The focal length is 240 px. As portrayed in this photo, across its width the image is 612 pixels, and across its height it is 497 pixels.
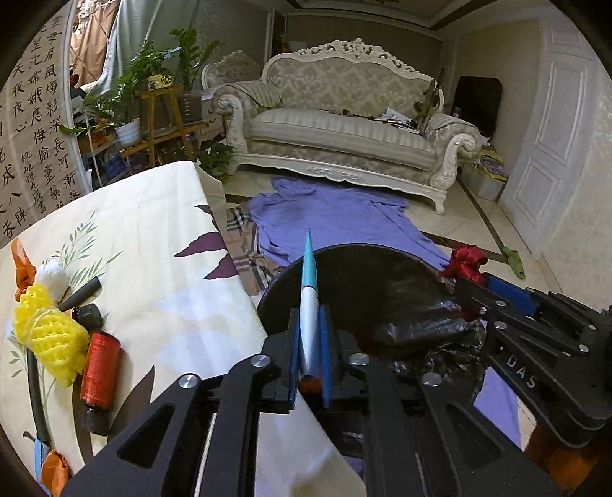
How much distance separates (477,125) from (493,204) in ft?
4.139

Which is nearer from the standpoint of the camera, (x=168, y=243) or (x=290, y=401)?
(x=290, y=401)

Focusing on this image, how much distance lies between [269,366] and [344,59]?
7.610 ft

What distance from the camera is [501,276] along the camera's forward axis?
43.69 inches

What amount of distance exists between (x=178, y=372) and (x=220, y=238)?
12.8 centimetres

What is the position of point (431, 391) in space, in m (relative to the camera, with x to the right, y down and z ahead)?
(0.039, 0.043, 0.059)

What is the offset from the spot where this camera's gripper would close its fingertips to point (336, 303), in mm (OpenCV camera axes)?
(41, 35, 217)

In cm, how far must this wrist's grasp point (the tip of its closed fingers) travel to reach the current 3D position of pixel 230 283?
7.5

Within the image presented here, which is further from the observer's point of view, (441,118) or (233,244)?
(441,118)

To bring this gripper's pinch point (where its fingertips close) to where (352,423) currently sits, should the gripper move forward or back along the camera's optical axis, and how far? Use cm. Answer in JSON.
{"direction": "forward", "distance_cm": 5.7}

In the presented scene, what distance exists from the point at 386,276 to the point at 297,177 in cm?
146.9

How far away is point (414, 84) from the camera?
4.835 feet

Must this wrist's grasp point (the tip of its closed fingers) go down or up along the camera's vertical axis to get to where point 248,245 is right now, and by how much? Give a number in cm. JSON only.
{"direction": "up", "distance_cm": 8.9}

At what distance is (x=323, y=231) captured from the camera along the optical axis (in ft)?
4.011

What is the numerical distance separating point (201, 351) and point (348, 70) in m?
2.211

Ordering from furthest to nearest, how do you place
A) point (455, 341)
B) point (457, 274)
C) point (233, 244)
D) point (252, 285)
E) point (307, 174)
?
point (307, 174) → point (233, 244) → point (252, 285) → point (455, 341) → point (457, 274)

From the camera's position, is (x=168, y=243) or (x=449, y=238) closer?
(x=168, y=243)

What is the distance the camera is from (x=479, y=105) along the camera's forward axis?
2.068 meters

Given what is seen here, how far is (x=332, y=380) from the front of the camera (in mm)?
72

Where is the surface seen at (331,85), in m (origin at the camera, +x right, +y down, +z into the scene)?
(0.185, -1.459, 1.598)

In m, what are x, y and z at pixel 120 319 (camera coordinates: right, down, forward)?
(-0.147, 0.049, 0.134)

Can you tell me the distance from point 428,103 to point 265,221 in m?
1.595

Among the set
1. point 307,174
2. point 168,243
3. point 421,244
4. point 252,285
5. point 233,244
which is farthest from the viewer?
point 307,174

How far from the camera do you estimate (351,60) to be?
1.507 meters

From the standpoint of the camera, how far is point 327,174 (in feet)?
5.010

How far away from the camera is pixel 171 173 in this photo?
0.308 m

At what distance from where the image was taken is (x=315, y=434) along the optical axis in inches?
4.05
